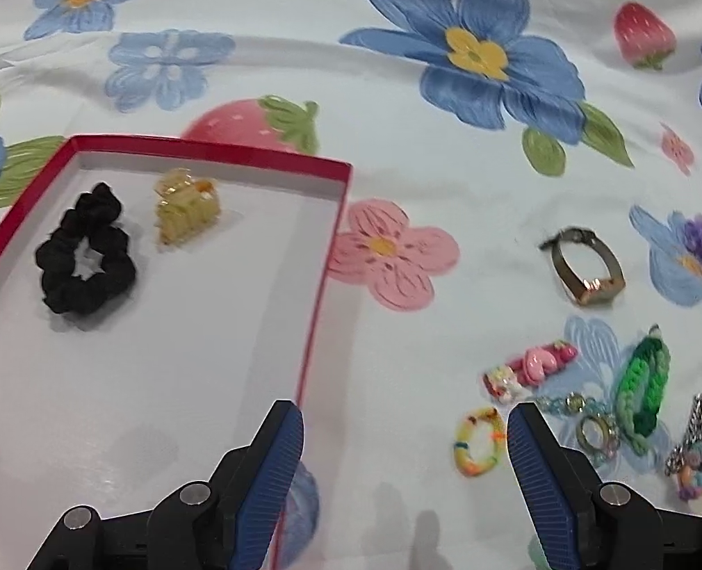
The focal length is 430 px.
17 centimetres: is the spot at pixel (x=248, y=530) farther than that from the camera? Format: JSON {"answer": false}
